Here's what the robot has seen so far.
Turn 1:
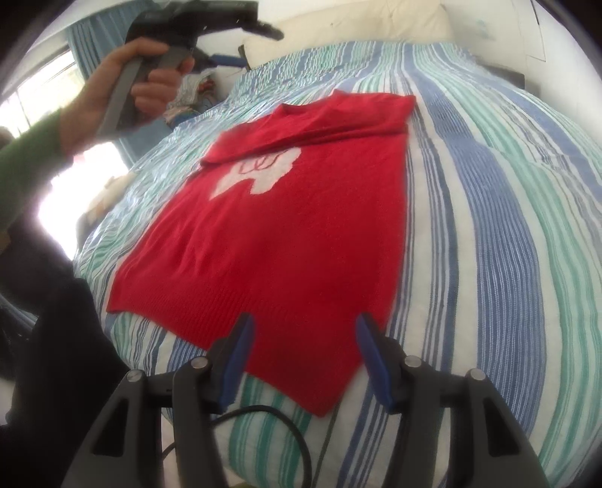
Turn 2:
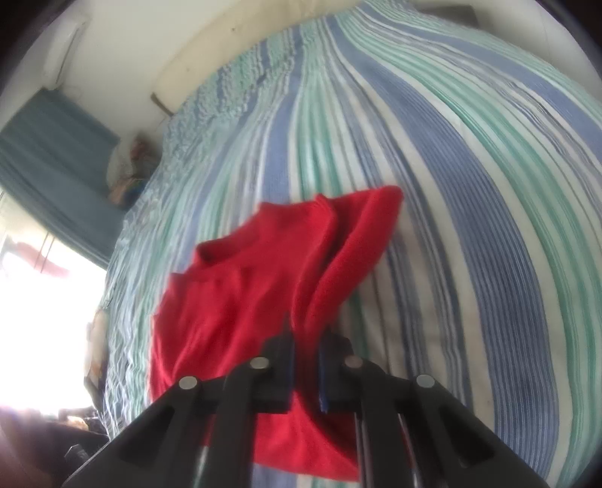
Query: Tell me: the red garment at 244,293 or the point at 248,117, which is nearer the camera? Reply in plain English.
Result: It looks like the red garment at 244,293 is nearer.
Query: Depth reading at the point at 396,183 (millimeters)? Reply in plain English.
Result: 184 mm from the camera.
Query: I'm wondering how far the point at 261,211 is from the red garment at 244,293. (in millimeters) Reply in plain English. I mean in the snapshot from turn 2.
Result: Approximately 89 mm.
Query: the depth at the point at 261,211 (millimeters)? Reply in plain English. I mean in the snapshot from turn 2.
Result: Approximately 244 mm.
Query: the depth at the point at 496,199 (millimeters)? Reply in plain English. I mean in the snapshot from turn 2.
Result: The camera is 127 mm from the point at 496,199.
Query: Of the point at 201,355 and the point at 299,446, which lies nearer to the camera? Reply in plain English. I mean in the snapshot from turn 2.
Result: The nearer one is the point at 299,446.
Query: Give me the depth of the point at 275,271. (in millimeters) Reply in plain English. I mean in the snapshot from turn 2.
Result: About 209 mm.
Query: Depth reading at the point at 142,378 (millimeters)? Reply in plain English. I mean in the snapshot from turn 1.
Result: Its depth is about 61 mm.
